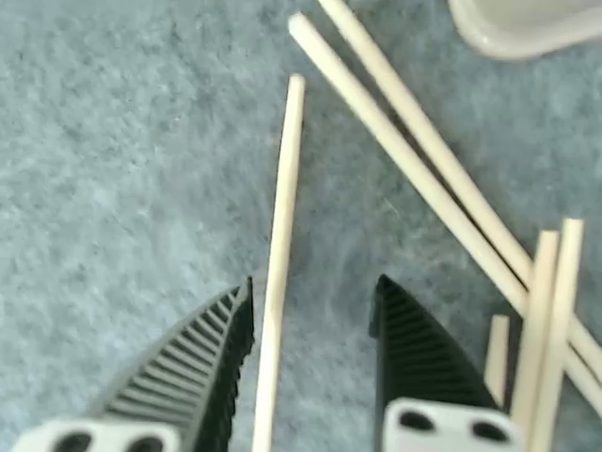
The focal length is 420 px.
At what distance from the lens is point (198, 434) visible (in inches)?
2.89

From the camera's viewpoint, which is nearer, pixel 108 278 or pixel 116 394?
pixel 116 394

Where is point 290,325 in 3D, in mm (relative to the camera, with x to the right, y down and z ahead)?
(-4, 32, 137)

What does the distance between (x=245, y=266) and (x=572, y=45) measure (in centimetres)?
11.5

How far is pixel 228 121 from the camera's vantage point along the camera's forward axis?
0.132m

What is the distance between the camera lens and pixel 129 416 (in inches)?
3.03

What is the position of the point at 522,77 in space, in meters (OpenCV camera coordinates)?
(0.063, -0.042, 0.122)

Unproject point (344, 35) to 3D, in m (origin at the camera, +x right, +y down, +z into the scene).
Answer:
(0.013, -0.056, 0.125)

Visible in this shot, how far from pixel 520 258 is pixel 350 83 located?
7.1cm

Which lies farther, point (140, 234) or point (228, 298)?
point (140, 234)

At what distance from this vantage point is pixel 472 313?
131mm

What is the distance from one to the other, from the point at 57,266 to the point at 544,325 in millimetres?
154

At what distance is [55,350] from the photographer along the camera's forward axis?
0.482ft

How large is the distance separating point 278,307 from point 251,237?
0.94 inches

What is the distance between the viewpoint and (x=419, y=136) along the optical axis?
12.5cm

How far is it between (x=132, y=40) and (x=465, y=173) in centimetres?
11.0

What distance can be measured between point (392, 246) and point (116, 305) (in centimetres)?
9.3

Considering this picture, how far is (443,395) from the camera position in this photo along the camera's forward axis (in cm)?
8.3

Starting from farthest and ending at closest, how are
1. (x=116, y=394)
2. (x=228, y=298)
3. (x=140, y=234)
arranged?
1. (x=140, y=234)
2. (x=228, y=298)
3. (x=116, y=394)

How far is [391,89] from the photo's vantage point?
0.409 feet

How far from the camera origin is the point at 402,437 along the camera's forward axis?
0.230ft

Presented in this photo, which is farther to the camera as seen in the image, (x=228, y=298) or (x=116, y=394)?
(x=228, y=298)

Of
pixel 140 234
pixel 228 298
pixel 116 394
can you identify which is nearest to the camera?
pixel 116 394
